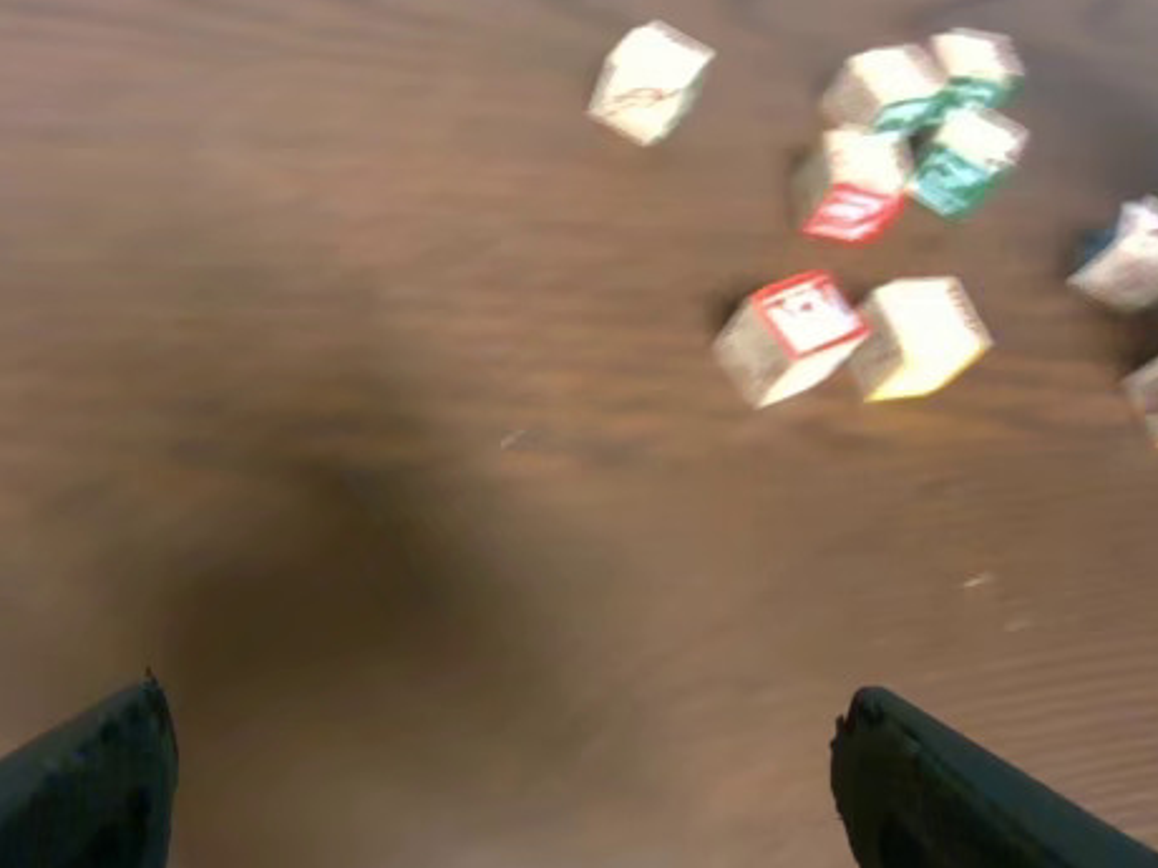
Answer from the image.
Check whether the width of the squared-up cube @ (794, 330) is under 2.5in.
Yes
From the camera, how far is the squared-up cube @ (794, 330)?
Around 269mm.
